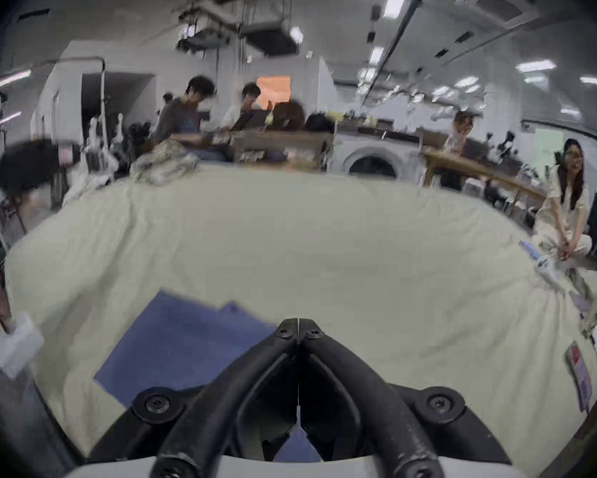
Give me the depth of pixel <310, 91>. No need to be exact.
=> 191 inches
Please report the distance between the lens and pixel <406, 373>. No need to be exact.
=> 7 inches
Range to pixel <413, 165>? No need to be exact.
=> 44 inches
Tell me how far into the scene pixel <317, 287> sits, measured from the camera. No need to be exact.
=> 11 inches
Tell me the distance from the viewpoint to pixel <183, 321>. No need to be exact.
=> 8 inches
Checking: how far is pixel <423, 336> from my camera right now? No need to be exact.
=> 8 inches
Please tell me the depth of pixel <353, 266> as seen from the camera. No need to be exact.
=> 13 inches
